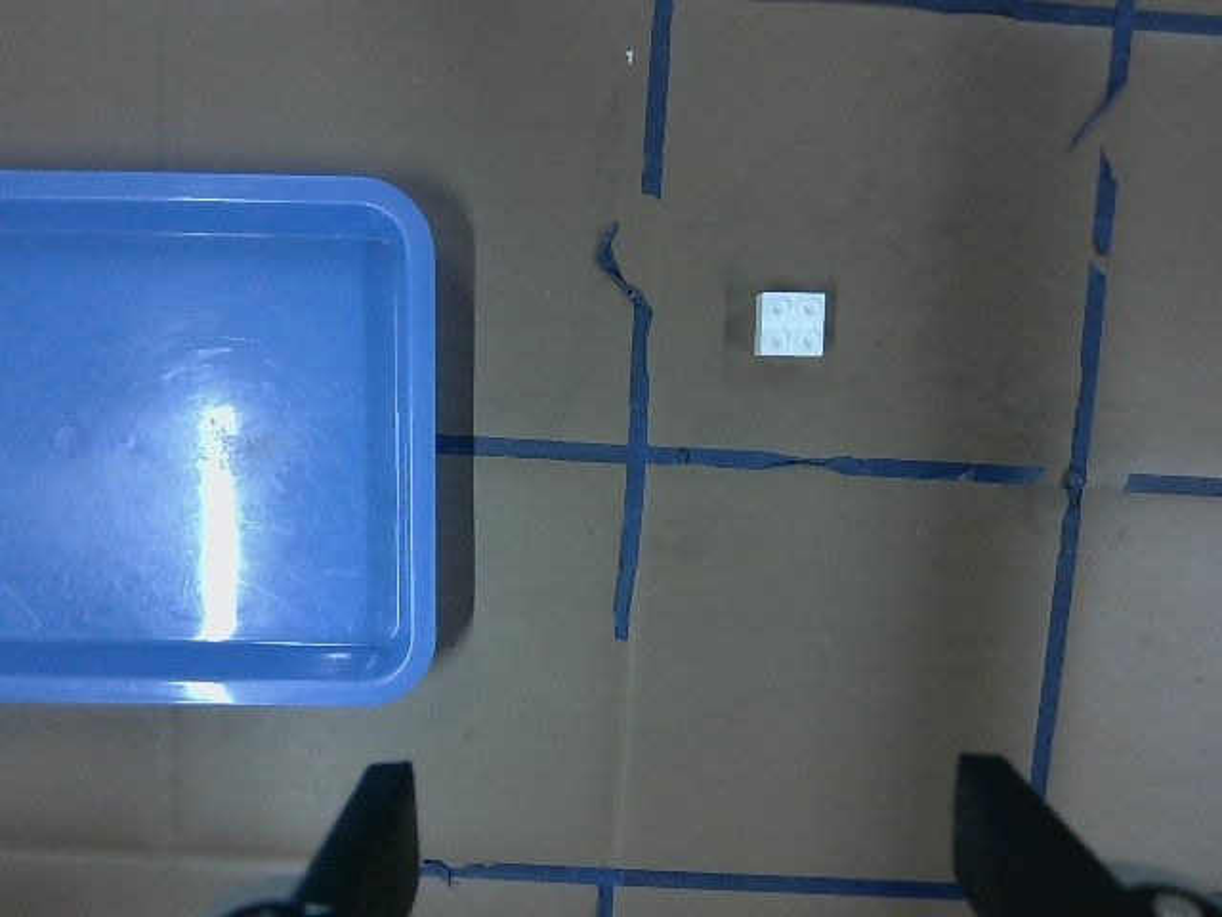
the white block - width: 3 cm
